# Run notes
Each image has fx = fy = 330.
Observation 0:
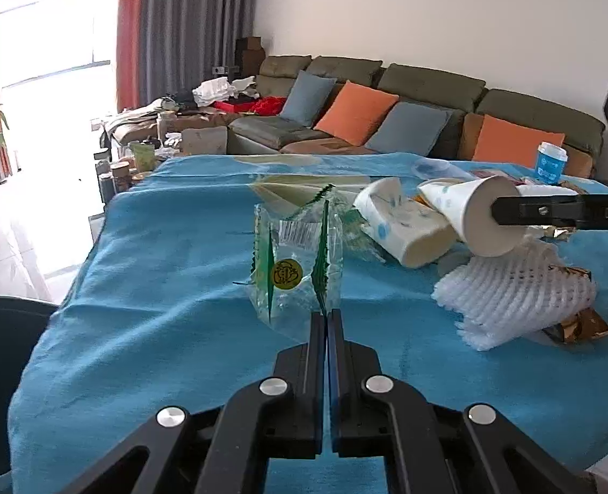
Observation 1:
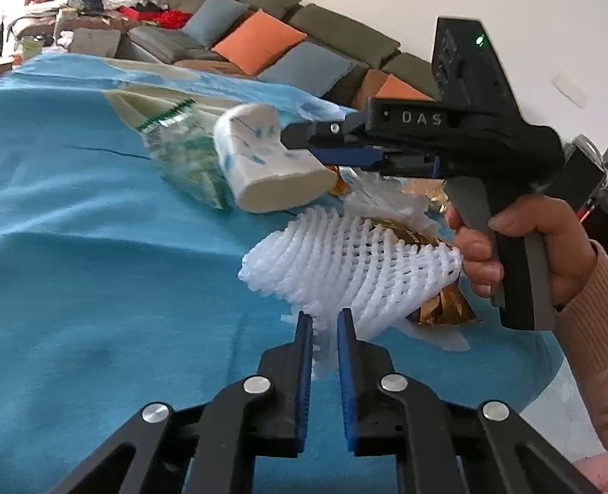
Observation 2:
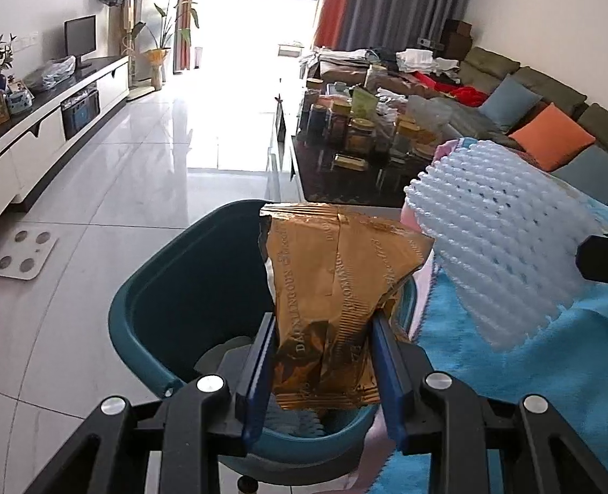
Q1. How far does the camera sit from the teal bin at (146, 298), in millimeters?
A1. Roughly 220 mm.

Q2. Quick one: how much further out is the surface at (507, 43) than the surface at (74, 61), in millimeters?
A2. Roughly 693 mm farther from the camera.

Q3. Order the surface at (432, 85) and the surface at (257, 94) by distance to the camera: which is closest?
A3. Should be the surface at (432, 85).

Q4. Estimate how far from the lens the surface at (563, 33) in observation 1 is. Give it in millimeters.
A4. Depth: 1059 mm.

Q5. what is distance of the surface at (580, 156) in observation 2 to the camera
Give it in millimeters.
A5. The camera is 1264 mm from the surface at (580, 156) in observation 2.

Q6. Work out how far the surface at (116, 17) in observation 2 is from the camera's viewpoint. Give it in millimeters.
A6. 1918 mm, roughly.

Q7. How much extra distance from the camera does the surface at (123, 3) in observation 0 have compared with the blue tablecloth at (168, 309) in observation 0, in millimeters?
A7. The gap is 2058 mm.

